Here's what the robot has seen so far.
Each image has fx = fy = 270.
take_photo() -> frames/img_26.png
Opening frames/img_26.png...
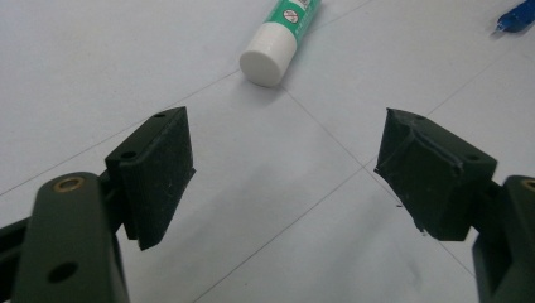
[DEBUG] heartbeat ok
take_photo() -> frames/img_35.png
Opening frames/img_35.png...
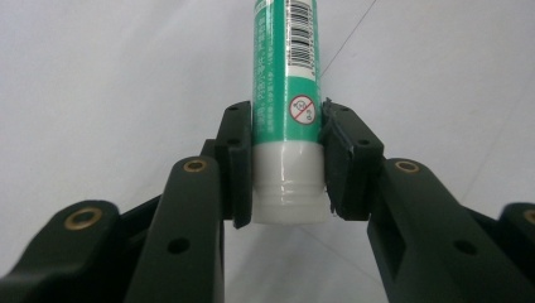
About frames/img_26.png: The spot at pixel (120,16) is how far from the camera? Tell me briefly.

7.6 inches from the camera.

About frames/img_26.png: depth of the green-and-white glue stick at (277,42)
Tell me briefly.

Maybe 5.9 inches.

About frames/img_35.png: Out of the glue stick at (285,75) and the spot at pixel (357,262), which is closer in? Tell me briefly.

The glue stick at (285,75), I think.

